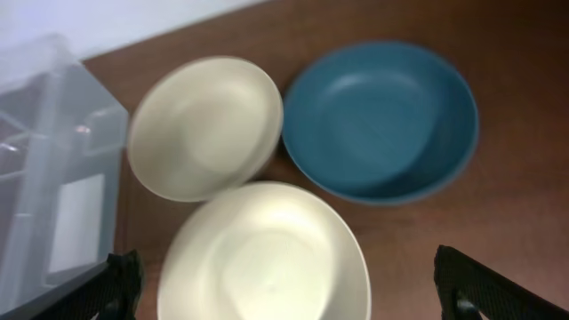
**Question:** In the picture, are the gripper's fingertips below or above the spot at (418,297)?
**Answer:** Above

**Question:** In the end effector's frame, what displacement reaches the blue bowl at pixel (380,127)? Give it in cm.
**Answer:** Right 11.7 cm; down 3.9 cm; forward 26.2 cm

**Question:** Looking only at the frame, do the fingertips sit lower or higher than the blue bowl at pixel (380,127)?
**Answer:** Lower

